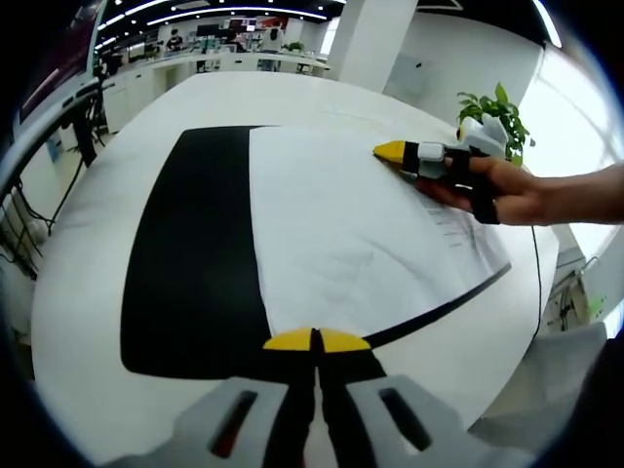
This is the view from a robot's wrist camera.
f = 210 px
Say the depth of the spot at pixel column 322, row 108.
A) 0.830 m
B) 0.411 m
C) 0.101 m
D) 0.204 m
B)
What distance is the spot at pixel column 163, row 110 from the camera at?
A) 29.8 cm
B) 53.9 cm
A)
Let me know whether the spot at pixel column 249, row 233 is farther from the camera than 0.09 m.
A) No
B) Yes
B)
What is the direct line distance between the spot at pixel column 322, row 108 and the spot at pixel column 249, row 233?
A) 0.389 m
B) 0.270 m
A)
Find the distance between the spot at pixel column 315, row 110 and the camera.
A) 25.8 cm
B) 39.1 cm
B)
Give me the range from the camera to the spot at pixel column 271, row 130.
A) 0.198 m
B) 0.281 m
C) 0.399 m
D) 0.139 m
B)
